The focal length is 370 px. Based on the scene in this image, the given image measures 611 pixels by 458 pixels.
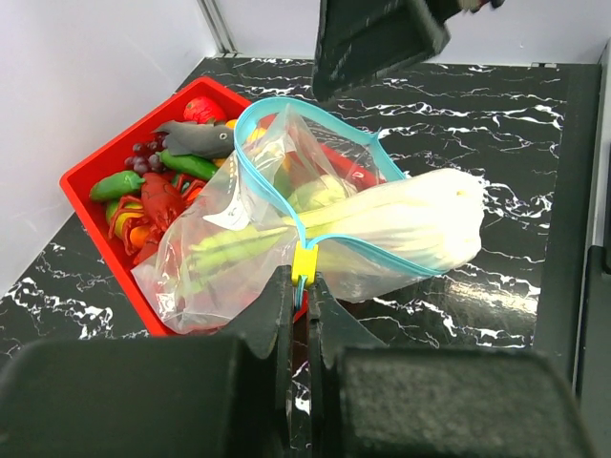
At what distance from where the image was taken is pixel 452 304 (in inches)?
15.78

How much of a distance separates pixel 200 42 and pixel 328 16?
75.1cm

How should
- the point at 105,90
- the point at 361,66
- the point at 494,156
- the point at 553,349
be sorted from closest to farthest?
the point at 361,66 → the point at 553,349 → the point at 494,156 → the point at 105,90

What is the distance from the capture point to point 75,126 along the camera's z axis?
61.3 centimetres

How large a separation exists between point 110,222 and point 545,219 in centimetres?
55.3

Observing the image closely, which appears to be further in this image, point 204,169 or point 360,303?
point 204,169

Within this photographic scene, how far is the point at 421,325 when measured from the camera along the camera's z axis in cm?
39.7

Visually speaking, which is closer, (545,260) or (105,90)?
(545,260)

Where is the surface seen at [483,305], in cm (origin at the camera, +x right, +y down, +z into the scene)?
(18.7, 7.8, 39.2)

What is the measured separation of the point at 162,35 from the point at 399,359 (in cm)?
84.3

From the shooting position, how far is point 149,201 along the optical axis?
46.4 cm

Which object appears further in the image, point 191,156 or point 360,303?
point 191,156

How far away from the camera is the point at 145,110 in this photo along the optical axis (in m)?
0.729

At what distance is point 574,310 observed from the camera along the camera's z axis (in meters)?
0.372

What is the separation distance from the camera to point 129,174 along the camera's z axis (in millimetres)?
505

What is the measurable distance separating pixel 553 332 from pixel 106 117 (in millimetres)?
735

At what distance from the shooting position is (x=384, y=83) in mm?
631

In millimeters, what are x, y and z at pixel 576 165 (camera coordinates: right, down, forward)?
(337, -84, 461)

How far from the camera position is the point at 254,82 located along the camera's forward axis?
2.392 ft

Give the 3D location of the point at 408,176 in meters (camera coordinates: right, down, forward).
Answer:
(0.139, -0.078, 0.511)

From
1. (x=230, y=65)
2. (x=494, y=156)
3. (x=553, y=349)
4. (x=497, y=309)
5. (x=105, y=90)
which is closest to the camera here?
(x=553, y=349)

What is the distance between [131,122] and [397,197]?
26.37 inches

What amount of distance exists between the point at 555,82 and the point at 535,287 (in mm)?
342
